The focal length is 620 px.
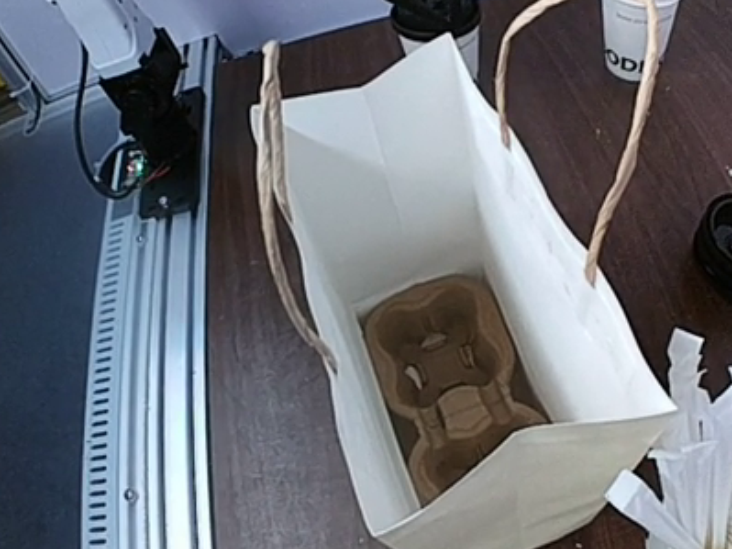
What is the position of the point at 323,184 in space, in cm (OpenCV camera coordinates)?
(-2.3, -4.9, 33.4)

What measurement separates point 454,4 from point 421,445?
0.346 m

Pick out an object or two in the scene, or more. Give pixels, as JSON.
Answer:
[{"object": "brown moulded cardboard cup carrier", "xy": [455, 377]}]

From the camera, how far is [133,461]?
50.2 centimetres

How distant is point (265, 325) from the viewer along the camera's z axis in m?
0.550

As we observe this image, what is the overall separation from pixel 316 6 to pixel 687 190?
532 mm

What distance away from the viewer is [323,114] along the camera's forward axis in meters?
0.295

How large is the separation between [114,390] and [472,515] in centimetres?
41.4

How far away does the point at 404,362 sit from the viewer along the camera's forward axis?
1.604ft

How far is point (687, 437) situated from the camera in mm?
215

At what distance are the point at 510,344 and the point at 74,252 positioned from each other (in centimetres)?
48.6

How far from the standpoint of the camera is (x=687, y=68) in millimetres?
613

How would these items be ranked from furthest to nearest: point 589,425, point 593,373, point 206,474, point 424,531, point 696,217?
point 696,217 → point 206,474 → point 593,373 → point 424,531 → point 589,425

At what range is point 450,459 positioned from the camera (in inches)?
16.65

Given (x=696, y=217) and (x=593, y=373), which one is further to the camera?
(x=696, y=217)

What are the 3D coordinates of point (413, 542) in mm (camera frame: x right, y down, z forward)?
(18, 101, 220)

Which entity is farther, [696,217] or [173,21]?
[173,21]

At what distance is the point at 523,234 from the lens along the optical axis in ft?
0.965
